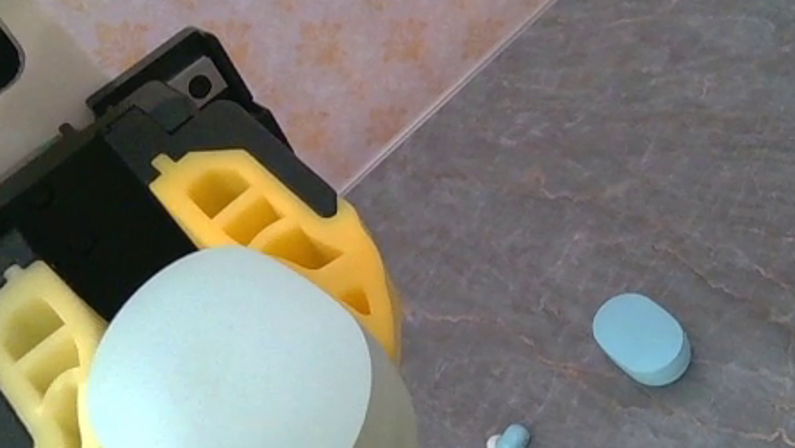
How far would I have to move to get from the flat blue oval case at (642,340) to the grey stone-look table at (751,59) in a straight line, in inches? Tell me briefly.
About 9.7 inches, straight-line.
Before the grasp: does the flat blue oval case at (642,340) fit within a 0.74 inches grip aperture?
no
As seen in the photo, which lies farther from the camera: the flat blue oval case at (642,340) or the grey stone-look table at (751,59)? Tell me briefly.
It's the grey stone-look table.
